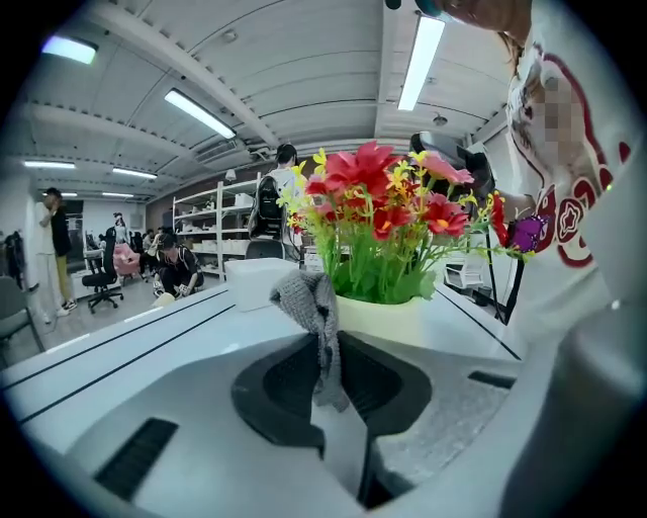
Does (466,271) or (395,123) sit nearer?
(466,271)

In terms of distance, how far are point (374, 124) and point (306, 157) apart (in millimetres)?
1444

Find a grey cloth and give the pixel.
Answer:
(312, 309)

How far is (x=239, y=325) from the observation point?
0.643 ft

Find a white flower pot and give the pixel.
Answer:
[378, 315]

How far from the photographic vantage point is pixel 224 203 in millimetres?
3143

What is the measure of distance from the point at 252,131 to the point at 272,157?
0.665 meters

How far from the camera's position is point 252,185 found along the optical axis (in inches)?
99.34

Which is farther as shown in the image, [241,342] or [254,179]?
[254,179]

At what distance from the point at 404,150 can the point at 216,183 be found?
4.405m

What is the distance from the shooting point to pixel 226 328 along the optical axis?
0.186 meters

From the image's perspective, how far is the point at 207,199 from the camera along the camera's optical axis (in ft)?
10.071

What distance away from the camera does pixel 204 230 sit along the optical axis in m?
2.869

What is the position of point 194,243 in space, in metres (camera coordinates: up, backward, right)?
(0.307, -3.044, -3.183)

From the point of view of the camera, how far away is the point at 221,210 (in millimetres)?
2654

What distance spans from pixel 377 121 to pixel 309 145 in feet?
4.043

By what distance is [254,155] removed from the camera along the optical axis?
2661mm

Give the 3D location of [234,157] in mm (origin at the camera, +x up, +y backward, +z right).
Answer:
(2115, -2638, -1948)

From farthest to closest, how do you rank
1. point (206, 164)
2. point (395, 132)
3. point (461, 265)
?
point (206, 164)
point (395, 132)
point (461, 265)
